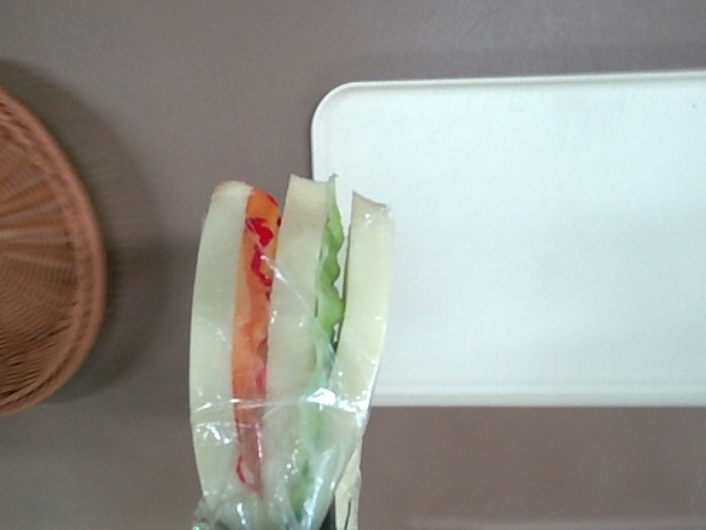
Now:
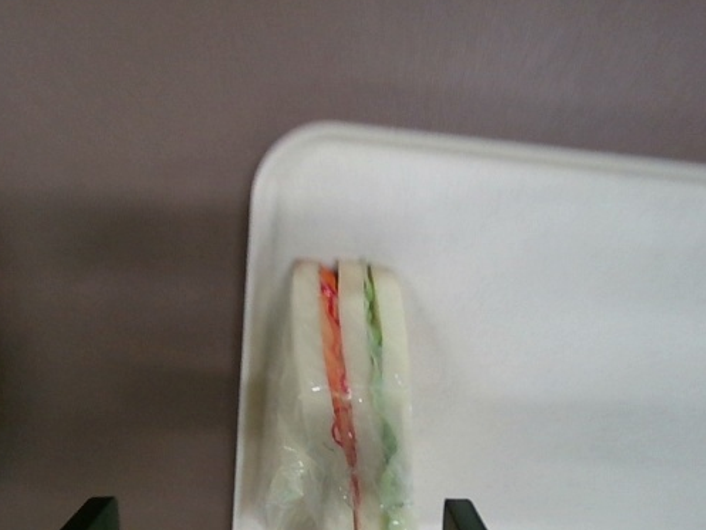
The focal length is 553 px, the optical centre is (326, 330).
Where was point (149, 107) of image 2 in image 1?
[247, 87]
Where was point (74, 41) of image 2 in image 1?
[203, 56]
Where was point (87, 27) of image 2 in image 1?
[210, 47]
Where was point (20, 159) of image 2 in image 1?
[177, 128]
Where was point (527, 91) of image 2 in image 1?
[464, 46]
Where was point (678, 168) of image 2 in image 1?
[562, 78]
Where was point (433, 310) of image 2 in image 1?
[426, 187]
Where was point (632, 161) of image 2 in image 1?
[534, 78]
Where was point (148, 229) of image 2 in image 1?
[252, 160]
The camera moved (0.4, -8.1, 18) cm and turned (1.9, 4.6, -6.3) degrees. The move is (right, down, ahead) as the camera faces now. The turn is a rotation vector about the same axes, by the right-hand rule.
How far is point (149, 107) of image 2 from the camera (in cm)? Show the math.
Same point in image 1: (247, 87)
Lens distortion: small
With the camera's turn undone = (247, 87) rotated by (-1.9, -4.6, 6.3) degrees = (229, 96)
Disparity in x = 229 - 149 = 80 px
Pixels from centre = 229 - 326 = -97 px
Depth = (focal length * move right - pixels from centre * move ahead) / disparity = (553 * 0.4 - (-97) * 18) / 80 = (221.2 - (-1746)) / 80 = 1967.2 / 80 = 24.6 cm
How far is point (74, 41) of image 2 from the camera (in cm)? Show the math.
Same point in image 1: (203, 56)
Lens distortion: small
With the camera's turn undone = (203, 56) rotated by (-1.9, -4.6, 6.3) degrees = (188, 59)
Disparity in x = 188 - 74 = 114 px
Pixels from centre = 188 - 326 = -138 px
Depth = (focal length * move right - pixels from centre * move ahead) / disparity = (553 * 0.4 - (-138) * 18) / 114 = (221.2 - (-2484)) / 114 = 2705.2 / 114 = 23.7 cm
